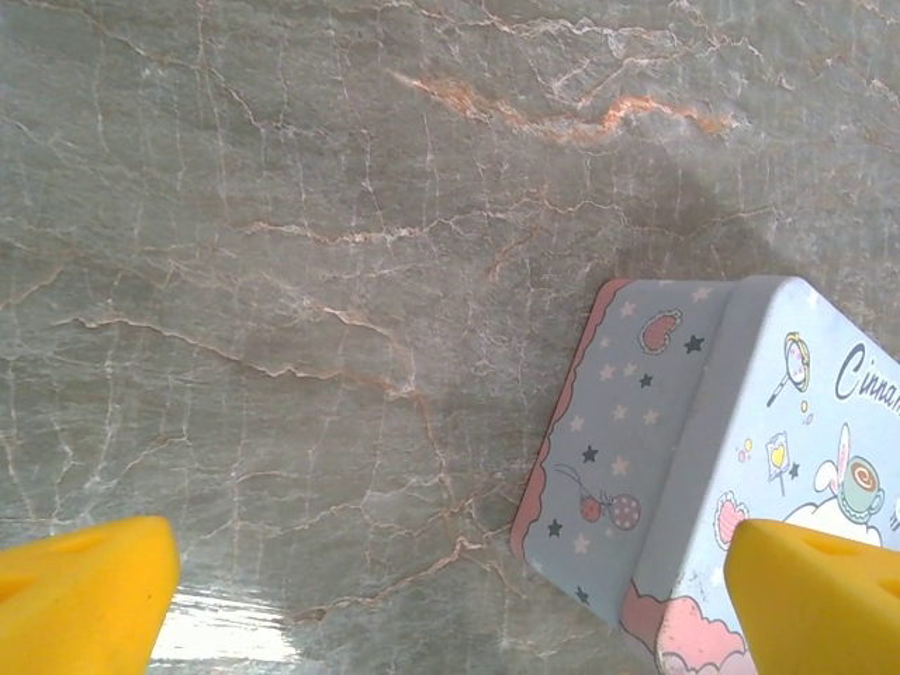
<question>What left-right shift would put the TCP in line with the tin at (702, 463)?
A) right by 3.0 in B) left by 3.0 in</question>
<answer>A)</answer>
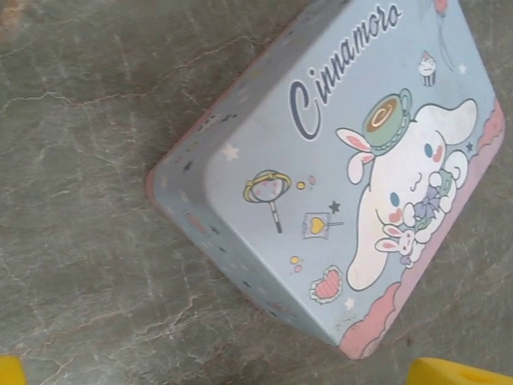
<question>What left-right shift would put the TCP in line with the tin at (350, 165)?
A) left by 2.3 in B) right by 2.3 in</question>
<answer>B)</answer>
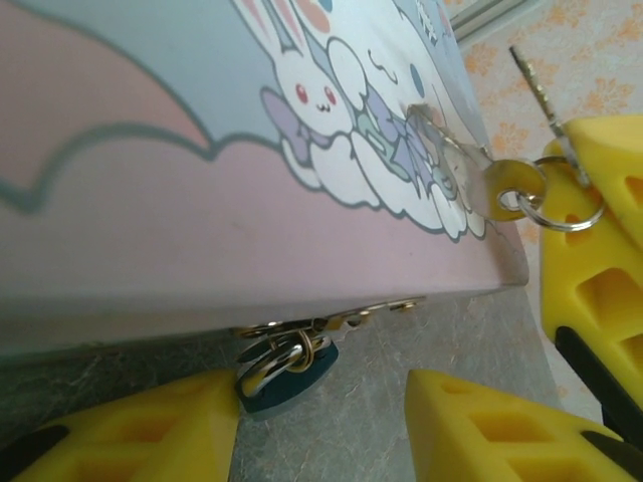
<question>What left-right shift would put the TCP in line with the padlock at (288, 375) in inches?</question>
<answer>Left by 0.3 in.</answer>
